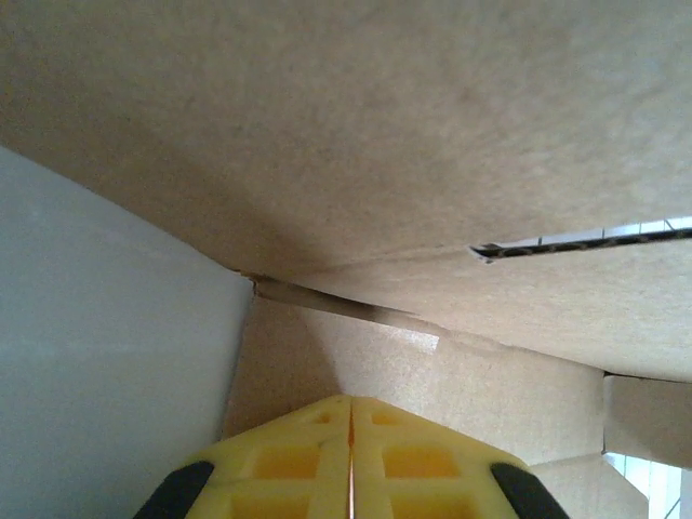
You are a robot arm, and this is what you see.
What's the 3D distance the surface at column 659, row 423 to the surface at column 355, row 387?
About 25 centimetres
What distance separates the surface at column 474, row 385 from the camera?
About 15 centimetres
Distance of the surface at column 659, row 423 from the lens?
About 26 centimetres
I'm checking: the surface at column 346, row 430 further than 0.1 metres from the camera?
No
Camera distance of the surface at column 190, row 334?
About 8 centimetres
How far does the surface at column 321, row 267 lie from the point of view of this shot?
About 8 centimetres
